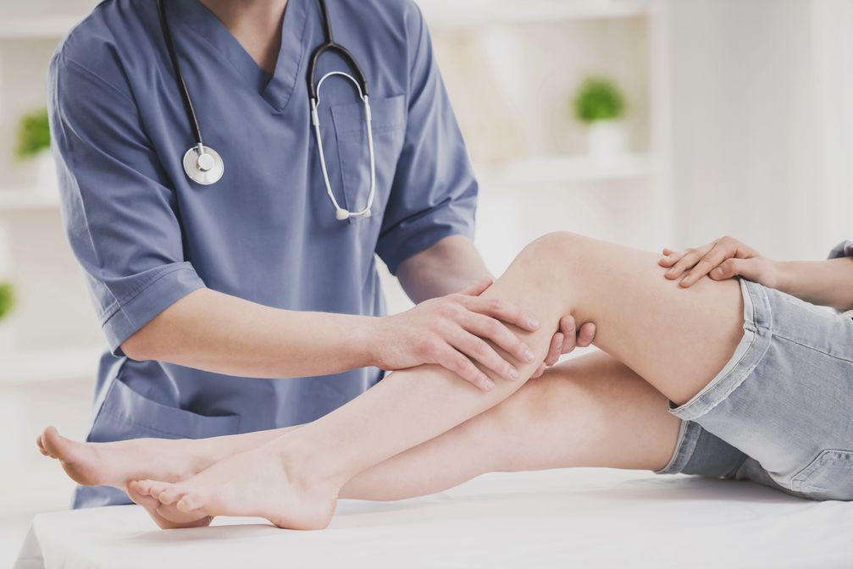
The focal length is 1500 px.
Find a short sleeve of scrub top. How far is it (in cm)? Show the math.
Position in the image: (115, 202)
Edge pixels: (74, 62), (146, 323)
Span in the image = sqrt((146 - 74)^2 + (323 - 62)^2) = 271 px
Physical span: about 31.0 cm
Distance from the camera = focal length * physical span / span in the image = 1500 * 31.0 / 271 = 171.6 cm
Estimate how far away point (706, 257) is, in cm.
170.2
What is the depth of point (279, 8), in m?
1.890
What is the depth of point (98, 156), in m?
1.718
